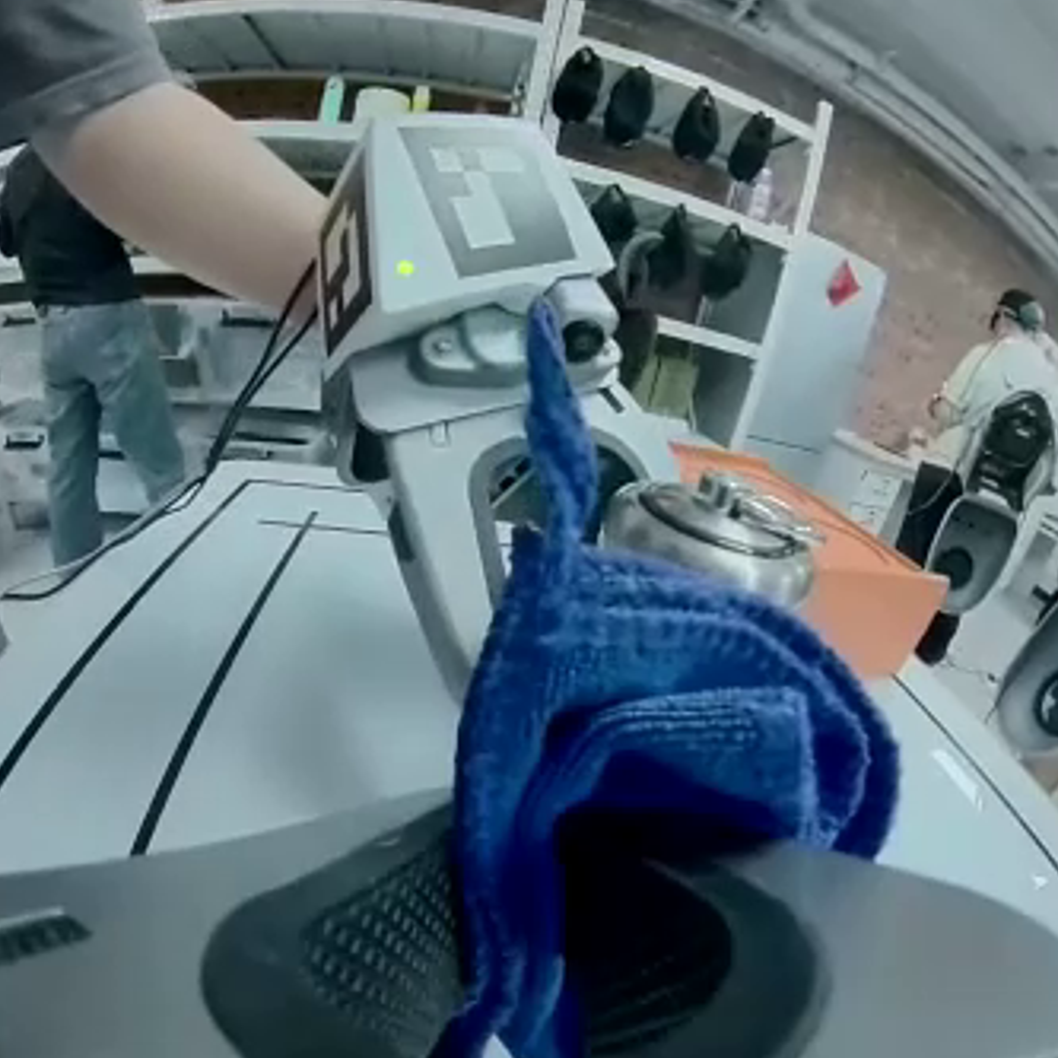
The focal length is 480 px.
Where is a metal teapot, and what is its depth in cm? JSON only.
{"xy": [713, 535], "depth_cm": 10.8}
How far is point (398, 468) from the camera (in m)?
0.136
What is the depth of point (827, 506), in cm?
39.0
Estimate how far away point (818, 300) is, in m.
1.653
